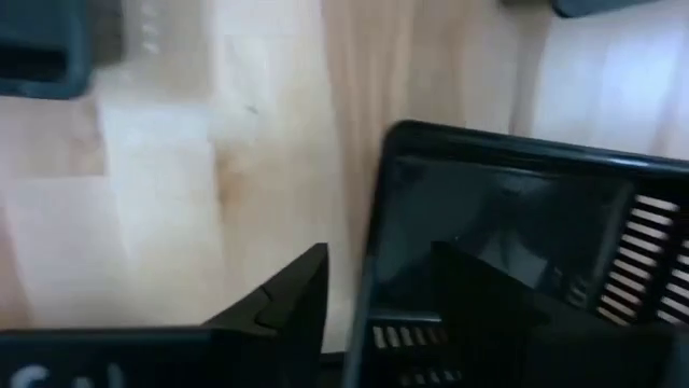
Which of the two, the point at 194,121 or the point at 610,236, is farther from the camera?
the point at 610,236

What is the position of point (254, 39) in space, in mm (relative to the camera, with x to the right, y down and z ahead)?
(-38, -64, 140)

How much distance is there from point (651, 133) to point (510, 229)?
0.087 meters

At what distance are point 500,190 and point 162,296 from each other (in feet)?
0.555

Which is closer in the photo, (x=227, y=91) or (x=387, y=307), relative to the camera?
(x=227, y=91)

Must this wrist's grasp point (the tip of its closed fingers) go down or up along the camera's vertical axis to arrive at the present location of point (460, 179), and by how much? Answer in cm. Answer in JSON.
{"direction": "up", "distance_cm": 2.8}

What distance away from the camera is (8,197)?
142mm

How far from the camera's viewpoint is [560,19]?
0.155 metres

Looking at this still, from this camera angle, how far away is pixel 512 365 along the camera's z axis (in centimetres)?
6.3

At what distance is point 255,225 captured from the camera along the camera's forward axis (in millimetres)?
160

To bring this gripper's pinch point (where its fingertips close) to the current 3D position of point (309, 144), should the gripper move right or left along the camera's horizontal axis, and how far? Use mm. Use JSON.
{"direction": "left", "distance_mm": 27}

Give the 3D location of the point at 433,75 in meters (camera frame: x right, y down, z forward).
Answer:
(0.038, -0.054, 0.154)

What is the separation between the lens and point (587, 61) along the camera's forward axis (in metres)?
0.162

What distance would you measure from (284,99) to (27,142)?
10.4 cm

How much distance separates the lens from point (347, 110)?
15.2cm

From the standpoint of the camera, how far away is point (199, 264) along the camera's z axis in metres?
0.161

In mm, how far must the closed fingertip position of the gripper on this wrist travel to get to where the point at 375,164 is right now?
61

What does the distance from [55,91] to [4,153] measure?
0.050m

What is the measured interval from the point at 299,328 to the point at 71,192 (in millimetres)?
134

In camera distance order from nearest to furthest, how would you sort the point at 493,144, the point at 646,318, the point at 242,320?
the point at 242,320, the point at 493,144, the point at 646,318

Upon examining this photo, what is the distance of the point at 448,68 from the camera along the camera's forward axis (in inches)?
6.05

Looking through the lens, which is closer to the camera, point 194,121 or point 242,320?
point 242,320

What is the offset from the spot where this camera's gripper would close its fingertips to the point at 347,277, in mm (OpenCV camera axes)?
(-10, 20, 63)

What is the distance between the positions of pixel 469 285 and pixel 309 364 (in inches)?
1.60

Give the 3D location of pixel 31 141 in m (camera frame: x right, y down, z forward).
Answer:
(-0.126, -0.022, 0.138)

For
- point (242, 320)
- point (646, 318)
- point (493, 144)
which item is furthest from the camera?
point (646, 318)

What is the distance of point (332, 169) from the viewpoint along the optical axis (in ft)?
0.518
